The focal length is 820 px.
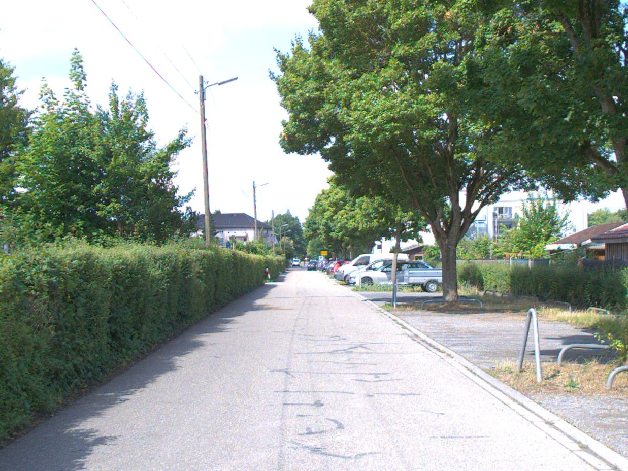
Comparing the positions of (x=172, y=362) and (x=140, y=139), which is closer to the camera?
(x=172, y=362)

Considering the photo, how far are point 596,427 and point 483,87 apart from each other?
7.16 metres

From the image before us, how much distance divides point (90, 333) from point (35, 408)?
7.62ft

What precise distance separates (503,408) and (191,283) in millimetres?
11564

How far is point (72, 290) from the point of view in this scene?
9.31 metres

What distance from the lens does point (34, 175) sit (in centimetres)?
2093

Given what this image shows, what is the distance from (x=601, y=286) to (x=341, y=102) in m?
10.3

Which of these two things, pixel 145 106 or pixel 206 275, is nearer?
pixel 206 275

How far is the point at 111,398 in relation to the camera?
28.9ft

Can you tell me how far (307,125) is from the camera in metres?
22.9

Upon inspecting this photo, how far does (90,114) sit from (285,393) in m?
15.4

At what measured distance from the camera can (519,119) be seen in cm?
1127

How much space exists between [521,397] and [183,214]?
608 inches

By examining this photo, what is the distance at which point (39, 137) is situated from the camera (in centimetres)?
2225

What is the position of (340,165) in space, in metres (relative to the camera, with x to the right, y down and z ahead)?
(0.96, -2.46, 30.08)

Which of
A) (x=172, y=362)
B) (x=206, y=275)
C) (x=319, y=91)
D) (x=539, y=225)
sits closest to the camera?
(x=172, y=362)

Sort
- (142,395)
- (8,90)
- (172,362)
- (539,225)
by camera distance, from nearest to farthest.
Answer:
(142,395)
(172,362)
(8,90)
(539,225)

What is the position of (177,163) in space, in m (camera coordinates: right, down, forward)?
(-3.65, -1.86, 22.09)

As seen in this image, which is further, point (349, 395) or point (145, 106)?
point (145, 106)

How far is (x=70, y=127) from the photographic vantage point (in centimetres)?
2188

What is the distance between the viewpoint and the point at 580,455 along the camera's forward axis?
6508 mm

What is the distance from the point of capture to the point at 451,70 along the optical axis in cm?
1344

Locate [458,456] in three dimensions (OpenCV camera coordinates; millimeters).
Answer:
(1143, 1666, 6457)
